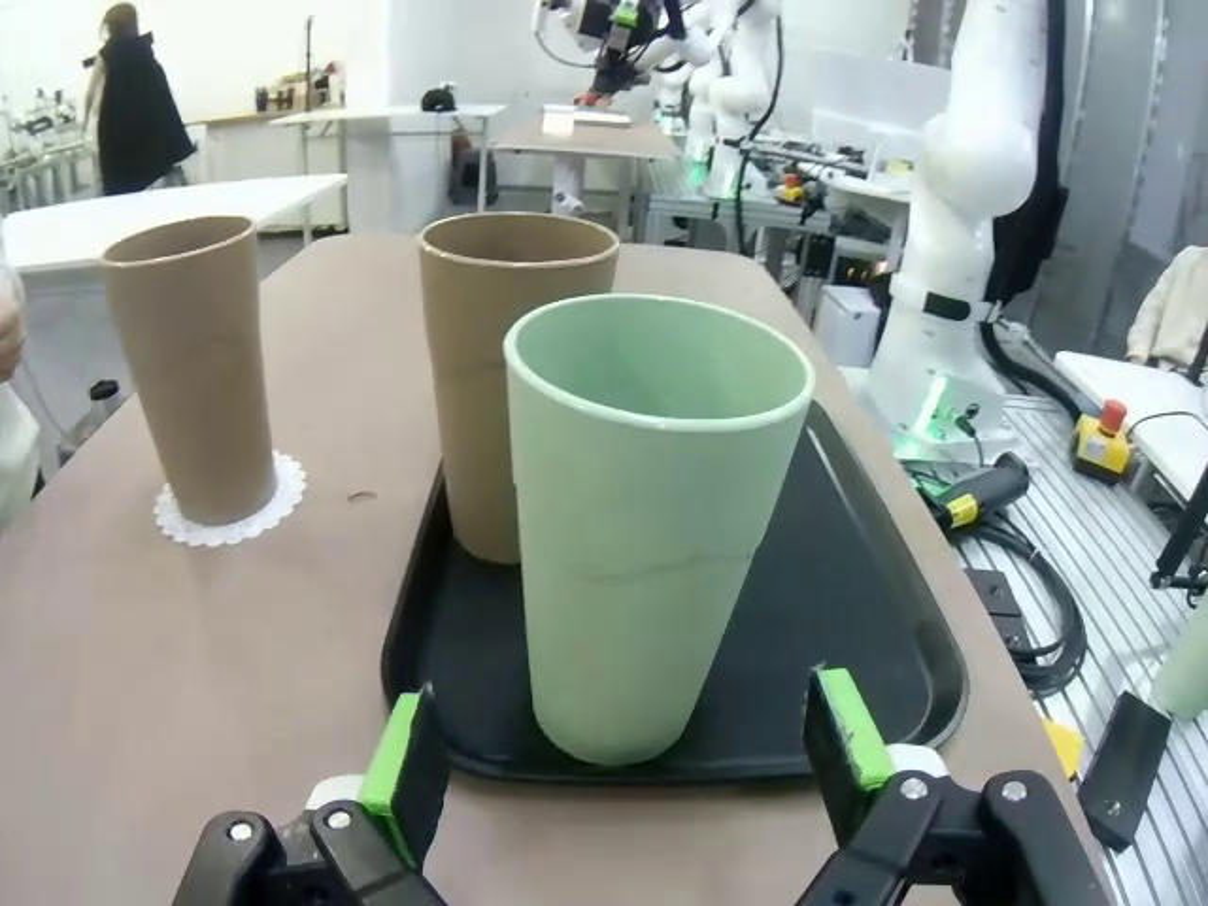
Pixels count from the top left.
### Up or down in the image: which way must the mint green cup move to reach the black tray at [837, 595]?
Down

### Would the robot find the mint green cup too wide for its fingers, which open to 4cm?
Yes

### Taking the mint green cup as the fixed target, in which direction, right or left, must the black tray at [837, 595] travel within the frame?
Left

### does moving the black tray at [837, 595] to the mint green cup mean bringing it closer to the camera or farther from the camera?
Closer

